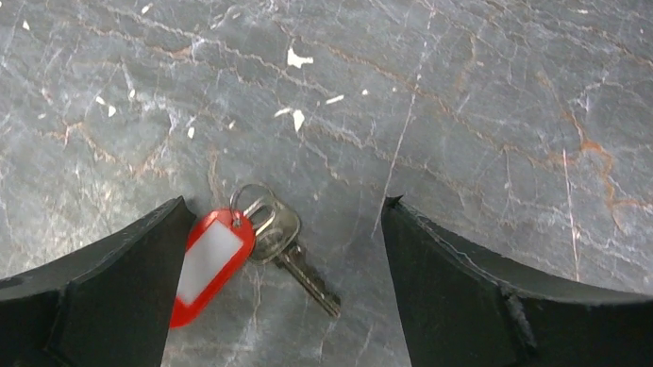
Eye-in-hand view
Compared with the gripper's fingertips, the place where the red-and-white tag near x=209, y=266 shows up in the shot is lower.
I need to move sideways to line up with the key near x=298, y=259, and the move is 0.5 cm right.
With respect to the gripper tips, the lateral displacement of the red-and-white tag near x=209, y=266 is 2.7 cm left.
